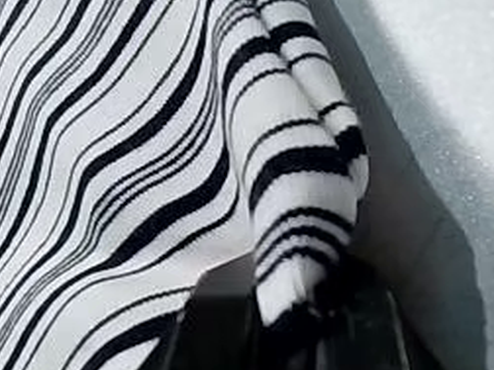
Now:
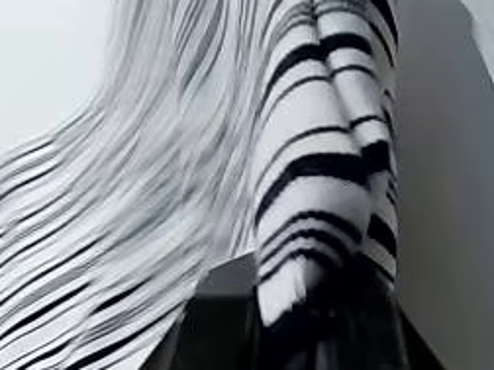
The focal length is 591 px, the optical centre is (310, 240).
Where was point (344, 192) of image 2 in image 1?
moved
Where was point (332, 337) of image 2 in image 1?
on the gripper
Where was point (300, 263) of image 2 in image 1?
moved
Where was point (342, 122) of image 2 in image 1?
moved
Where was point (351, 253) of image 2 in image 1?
on the gripper
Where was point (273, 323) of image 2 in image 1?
on the gripper
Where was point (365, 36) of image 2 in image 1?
on the gripper
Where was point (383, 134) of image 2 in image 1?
on the gripper
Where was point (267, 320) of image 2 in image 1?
on the gripper
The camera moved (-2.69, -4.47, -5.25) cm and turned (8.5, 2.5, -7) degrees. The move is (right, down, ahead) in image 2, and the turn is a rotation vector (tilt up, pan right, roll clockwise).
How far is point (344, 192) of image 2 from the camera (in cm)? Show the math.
Same point in image 1: it moved, so can't triangulate
Depth by eye ~ 7.3 cm
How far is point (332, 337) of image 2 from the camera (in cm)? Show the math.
Same point in image 1: it moves with the camera, so can't triangulate
Depth by eye ~ 6.6 cm
